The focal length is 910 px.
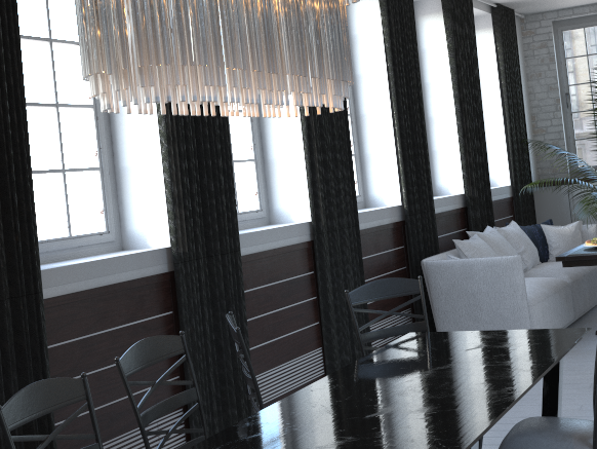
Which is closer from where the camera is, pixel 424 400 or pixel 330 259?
pixel 424 400

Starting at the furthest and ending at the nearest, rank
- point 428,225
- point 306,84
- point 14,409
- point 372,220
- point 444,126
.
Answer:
1. point 444,126
2. point 428,225
3. point 372,220
4. point 14,409
5. point 306,84

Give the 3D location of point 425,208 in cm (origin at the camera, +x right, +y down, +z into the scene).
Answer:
(110, -14, 782)

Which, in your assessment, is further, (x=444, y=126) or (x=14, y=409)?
(x=444, y=126)

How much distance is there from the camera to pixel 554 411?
368cm

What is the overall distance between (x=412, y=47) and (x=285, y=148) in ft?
7.09

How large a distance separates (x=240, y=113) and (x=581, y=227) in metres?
4.27

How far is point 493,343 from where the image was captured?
393 centimetres

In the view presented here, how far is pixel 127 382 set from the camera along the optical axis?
11.0 feet

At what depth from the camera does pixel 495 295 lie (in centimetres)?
690

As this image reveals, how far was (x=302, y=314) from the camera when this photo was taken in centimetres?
615

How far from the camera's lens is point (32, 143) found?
4698 millimetres

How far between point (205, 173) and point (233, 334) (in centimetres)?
159

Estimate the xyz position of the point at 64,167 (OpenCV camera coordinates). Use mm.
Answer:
(-1225, -300, 4843)

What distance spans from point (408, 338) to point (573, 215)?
22.8 feet

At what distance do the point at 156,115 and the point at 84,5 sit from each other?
2.98 m

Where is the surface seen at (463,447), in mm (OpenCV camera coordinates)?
(457, 614, 2543)

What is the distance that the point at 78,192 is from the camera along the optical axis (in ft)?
16.3

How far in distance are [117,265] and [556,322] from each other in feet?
13.5

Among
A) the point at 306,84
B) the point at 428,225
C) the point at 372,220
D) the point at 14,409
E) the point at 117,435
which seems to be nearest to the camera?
the point at 306,84

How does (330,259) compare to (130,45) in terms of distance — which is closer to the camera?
(130,45)

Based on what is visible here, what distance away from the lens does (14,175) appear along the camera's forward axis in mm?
4041

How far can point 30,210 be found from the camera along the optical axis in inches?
160
